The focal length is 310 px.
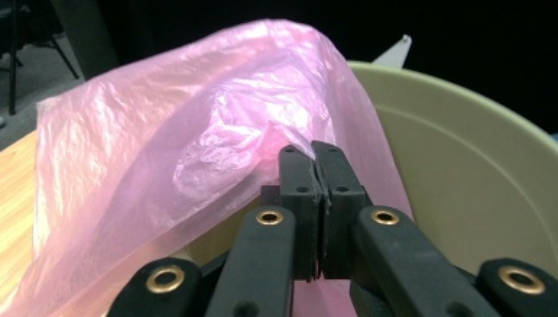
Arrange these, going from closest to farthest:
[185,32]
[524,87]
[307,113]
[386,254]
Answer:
[386,254], [307,113], [524,87], [185,32]

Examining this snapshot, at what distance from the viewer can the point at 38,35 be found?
2.039m

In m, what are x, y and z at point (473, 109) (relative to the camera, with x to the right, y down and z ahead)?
(0.131, -0.033, 0.209)

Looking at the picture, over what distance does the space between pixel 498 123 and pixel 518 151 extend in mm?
21

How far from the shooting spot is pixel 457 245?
0.232 m

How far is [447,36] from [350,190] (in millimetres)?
946

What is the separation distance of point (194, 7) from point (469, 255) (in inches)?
48.80

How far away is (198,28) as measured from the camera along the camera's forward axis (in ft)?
4.036

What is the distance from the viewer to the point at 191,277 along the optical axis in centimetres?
5.9

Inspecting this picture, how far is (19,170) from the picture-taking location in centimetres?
41.3

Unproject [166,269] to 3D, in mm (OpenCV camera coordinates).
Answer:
(-22, 22, 60)

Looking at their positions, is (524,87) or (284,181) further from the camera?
(524,87)

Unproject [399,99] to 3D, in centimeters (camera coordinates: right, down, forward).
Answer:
(9.3, -4.6, 24.1)

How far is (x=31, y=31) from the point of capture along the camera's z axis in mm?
2012

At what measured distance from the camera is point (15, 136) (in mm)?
1475

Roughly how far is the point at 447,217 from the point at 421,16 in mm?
796

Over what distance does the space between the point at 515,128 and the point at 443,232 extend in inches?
3.74

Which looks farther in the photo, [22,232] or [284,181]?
[22,232]

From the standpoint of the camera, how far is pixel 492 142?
202 mm

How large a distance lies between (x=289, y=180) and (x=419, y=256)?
0.132ft

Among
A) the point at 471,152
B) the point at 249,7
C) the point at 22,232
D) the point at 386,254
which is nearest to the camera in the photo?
the point at 386,254

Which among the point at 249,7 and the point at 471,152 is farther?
the point at 249,7

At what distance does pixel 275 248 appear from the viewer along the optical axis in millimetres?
64
